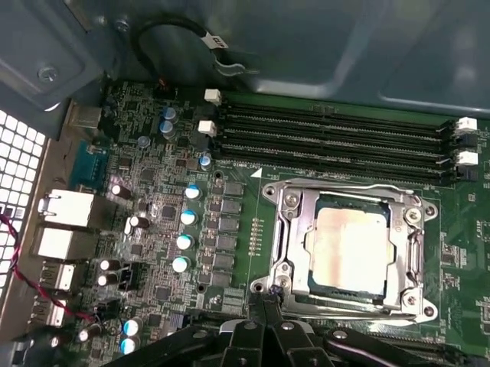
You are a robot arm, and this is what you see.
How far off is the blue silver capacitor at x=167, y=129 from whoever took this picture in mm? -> Approximately 184 mm.
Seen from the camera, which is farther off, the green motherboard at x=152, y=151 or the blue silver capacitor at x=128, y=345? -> The green motherboard.
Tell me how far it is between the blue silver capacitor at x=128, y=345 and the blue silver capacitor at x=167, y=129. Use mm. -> Approximately 123 mm.
